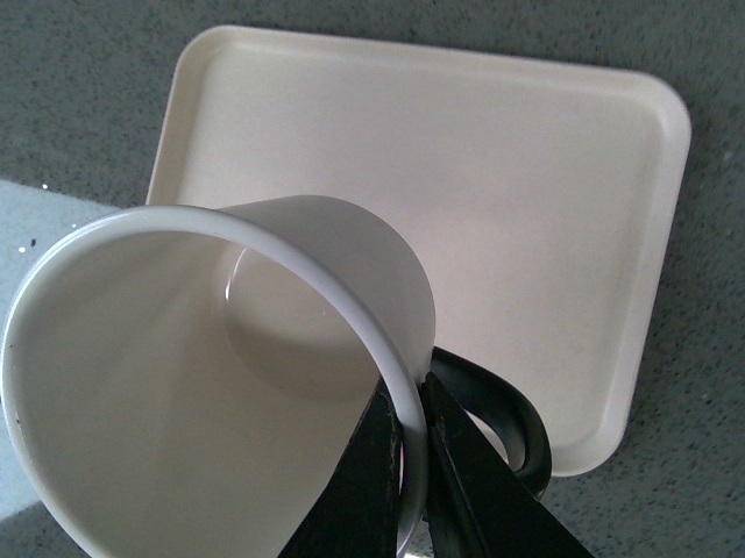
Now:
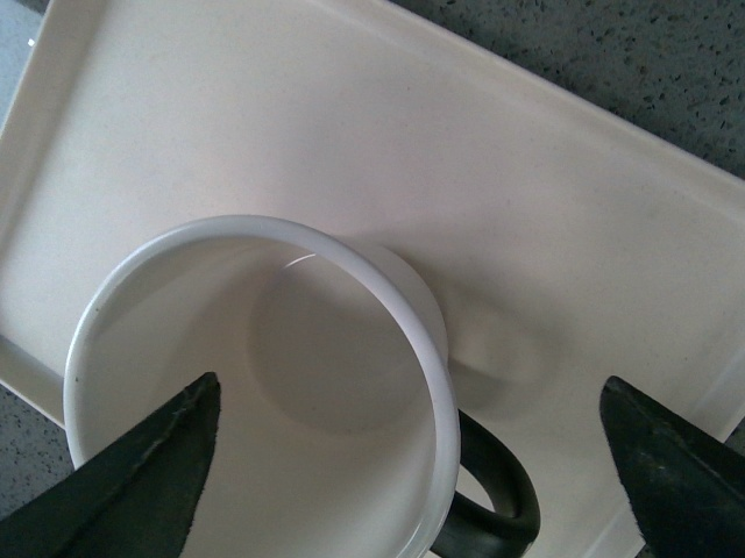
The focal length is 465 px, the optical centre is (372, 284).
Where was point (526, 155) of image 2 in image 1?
[489, 105]
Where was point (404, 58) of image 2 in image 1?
[396, 75]
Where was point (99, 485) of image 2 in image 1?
on the gripper
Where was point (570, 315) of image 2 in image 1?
[551, 189]
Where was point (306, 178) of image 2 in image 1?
[357, 164]
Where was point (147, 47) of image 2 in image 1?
[232, 121]
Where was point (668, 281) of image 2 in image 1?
[603, 148]
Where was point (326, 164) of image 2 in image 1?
[367, 151]
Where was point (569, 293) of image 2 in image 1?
[546, 176]
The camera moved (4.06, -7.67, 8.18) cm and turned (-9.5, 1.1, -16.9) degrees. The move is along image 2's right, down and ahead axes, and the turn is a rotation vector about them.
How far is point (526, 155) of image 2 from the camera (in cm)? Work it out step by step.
In image 1: (489, 105)
Lens distortion: small
Corrected for the turn = (489, 105) rotated by (9.5, -1.1, 16.9) degrees = (550, 57)
Shift in y = 57 − 155 = -98 px
Pixels from centre = 57 − 284 = -227 px
Depth = (focal length × move down − pixels from centre × move ahead) / shift = (465 × (-7.67) − (-227) × 8.18) / (-98) = (-3566.55 − (-1856.86)) / (-98) = -1709.69 / (-98) = 17.4 cm
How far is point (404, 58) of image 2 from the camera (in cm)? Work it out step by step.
In image 1: (396, 75)
Lens distortion: small
Corrected for the turn = (396, 75) rotated by (9.5, -1.1, 16.9) degrees = (466, -7)
Shift in y = -7 − 58 = -65 px
Pixels from centre = -7 − 284 = -291 px
Depth = (focal length × move down − pixels from centre × move ahead) / shift = (465 × (-7.67) − (-291) × 8.18) / (-65) = (-3566.55 − (-2380.38)) / (-65) = -1186.17 / (-65) = 18.2 cm
